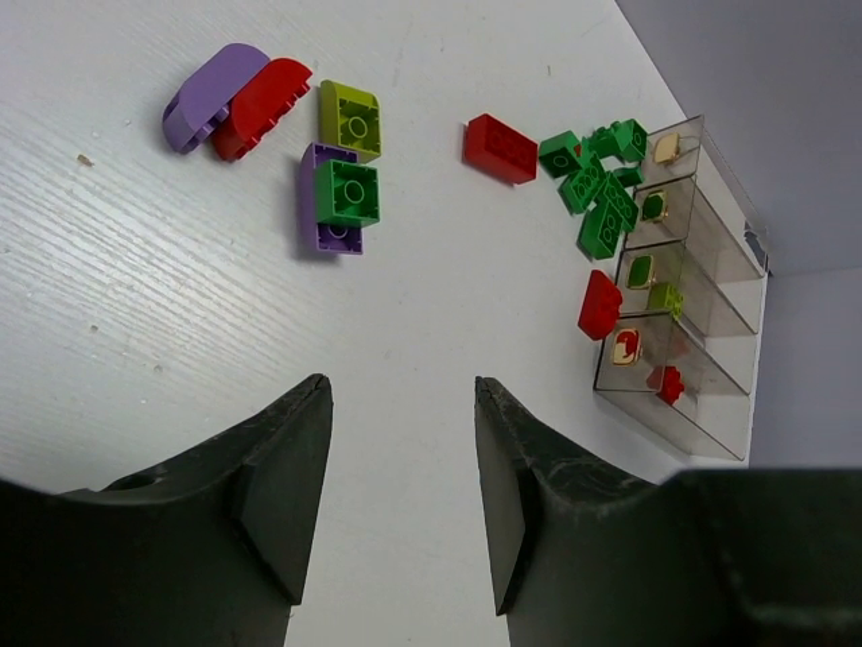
Going left to right through the image, is the red lego near <499, 148> the first of the yellow-green lego near <348, 108> and the red lego near <499, 148> you would count?
no
With the origin at the yellow-green lego near <348, 108> and x increasing to the left in the image, is the red lego near <499, 148>'s x coordinate positive or negative?
negative
